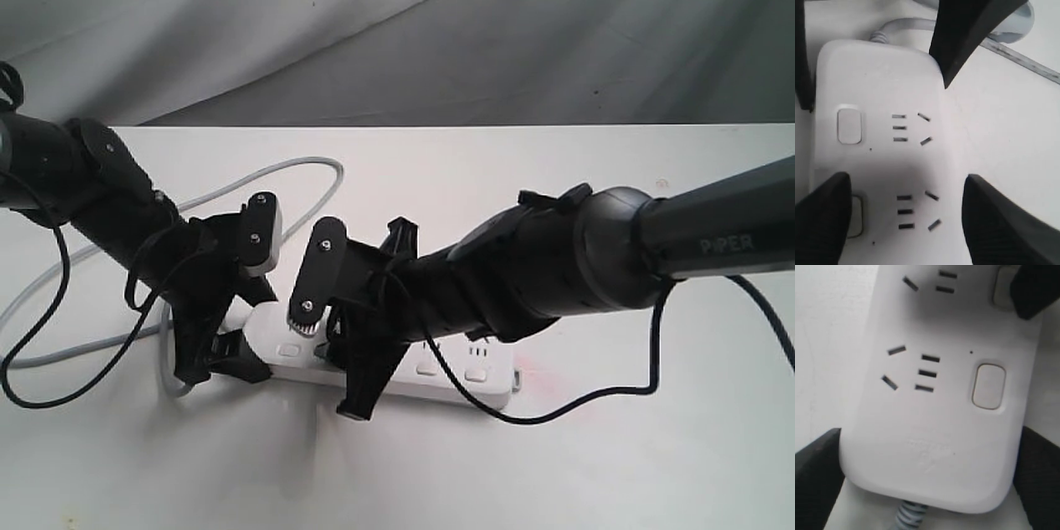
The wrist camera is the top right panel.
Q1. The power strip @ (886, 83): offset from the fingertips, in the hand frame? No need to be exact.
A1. I'd say 0 inches left, 2 inches up and 2 inches forward.

